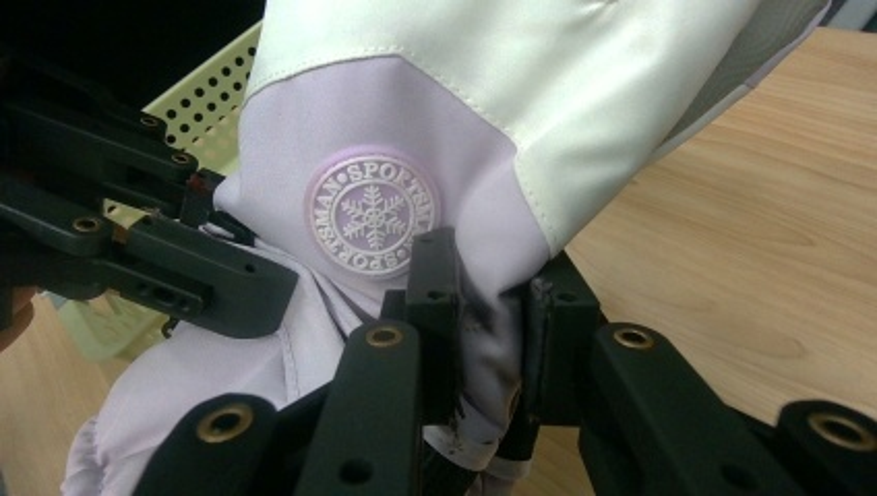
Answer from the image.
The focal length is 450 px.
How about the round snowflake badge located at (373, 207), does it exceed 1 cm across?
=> Yes.
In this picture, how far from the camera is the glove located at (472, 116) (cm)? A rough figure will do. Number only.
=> 9
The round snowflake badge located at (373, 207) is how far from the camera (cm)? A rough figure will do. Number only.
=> 9
